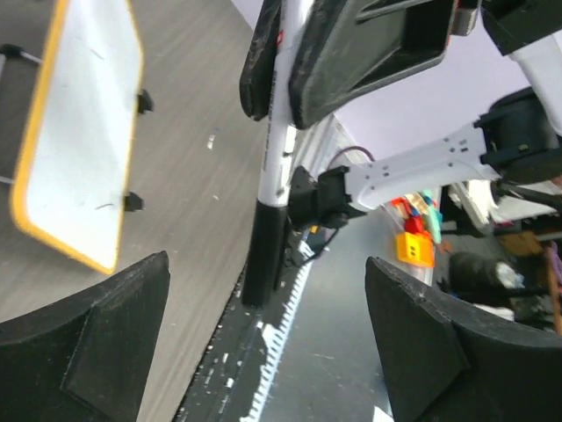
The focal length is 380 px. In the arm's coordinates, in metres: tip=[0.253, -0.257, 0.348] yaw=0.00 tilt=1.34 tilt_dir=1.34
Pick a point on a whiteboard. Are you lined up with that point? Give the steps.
Whiteboard: pixel (68, 191)
Where the gripper would land if it went straight down: (32, 319)
Gap right in the picture ≈ -0.025 m, ignoring height (the point only appears right of the landing spot because of the viewpoint)
Gap up in the picture ≈ 0.085 m
Picture right, in the arm's axes = (cos(yaw), sin(yaw)) = (cos(0.00), sin(0.00)) = (1.000, 0.000)
Picture up, in the arm's axes = (-sin(yaw), cos(yaw)) = (0.000, 1.000)
Move = gap right × picture right + gap up × picture up = -0.025 × (1.000, 0.000) + 0.085 × (0.000, 1.000) = (-0.025, 0.085) m
Target = tip + move = (0.253, -0.257) + (-0.025, 0.085) = (0.228, -0.172) m
Length of the move = √((-0.025)² + 0.085²) = 0.089 m
Lined up (within 0.02 m)? 0.089 ≥ 0.02, so no
